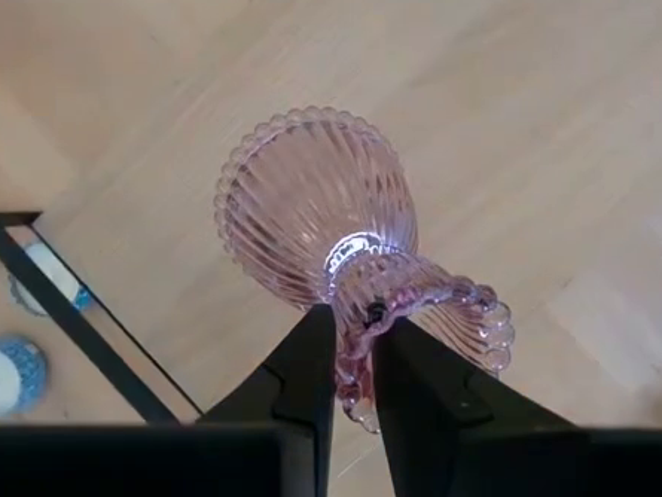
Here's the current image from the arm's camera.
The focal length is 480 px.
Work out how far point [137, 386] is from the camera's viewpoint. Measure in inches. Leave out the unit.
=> 8.0
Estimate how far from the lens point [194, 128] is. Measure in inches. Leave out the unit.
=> 8.9
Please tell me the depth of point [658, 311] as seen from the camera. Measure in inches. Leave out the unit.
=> 14.7
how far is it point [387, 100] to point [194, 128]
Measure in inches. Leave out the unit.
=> 3.6
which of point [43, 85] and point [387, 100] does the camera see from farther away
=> point [43, 85]
